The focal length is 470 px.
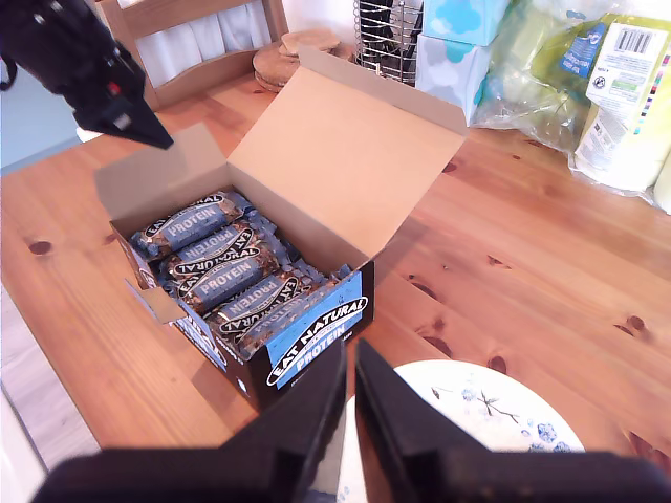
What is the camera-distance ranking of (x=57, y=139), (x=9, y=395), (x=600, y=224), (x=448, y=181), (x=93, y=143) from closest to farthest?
(x=9, y=395) → (x=600, y=224) → (x=448, y=181) → (x=93, y=143) → (x=57, y=139)

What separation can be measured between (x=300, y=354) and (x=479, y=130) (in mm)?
502

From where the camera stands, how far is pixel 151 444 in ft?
1.31

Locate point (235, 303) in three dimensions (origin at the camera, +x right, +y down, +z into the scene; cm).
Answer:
(-10.7, 4.9, 47.4)

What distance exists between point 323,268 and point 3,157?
1.75m

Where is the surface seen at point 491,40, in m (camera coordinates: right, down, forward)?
(0.206, -0.296, 0.661)

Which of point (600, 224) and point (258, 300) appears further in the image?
point (600, 224)

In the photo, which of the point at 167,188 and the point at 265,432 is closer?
the point at 265,432

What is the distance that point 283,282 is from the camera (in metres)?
0.49

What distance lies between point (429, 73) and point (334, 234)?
411mm

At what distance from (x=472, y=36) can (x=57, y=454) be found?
2.214 ft

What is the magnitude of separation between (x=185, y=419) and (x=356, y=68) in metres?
0.37

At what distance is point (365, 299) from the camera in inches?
17.03

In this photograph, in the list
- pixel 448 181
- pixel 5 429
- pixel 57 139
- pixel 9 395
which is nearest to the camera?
pixel 5 429

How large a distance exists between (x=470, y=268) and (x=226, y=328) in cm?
26.7

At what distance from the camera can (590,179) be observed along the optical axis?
2.064 feet

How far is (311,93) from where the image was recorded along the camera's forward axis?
529 millimetres

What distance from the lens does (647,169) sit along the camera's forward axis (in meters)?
0.58

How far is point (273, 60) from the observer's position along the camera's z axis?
890 mm

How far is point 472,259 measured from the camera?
1.756 feet

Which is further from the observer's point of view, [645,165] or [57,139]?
[57,139]

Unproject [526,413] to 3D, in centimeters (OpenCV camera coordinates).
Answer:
(14.5, 12.5, 37.5)

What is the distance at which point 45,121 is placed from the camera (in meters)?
1.76
